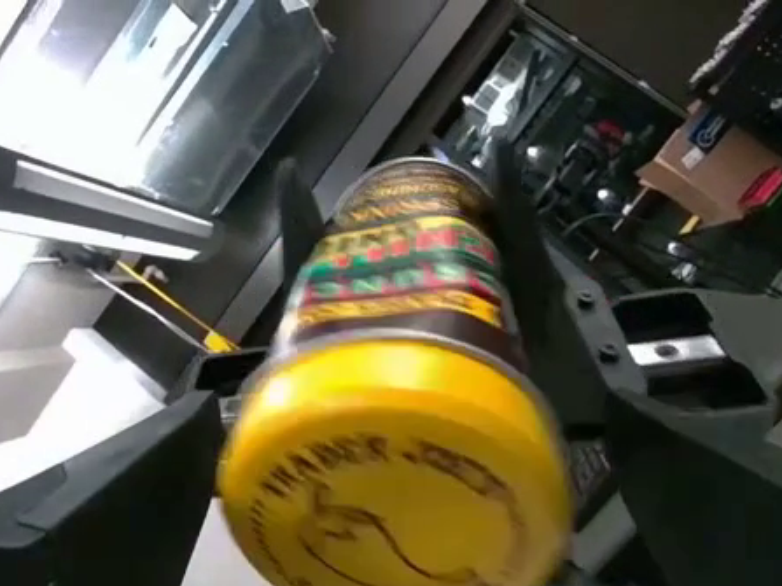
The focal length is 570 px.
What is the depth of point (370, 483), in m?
0.079
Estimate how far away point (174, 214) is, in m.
2.005
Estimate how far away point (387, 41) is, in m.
2.480
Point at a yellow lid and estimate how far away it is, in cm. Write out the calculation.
Position in the image: (394, 480)
Opposite edges: (219, 483), (567, 483)
Size in pixels = 567 - 219 = 348 px
Physical size ≈ 4.9 cm
Distance = focal length * physical size / size in pixels = 570 * 4.9 / 348 = 8.0 cm
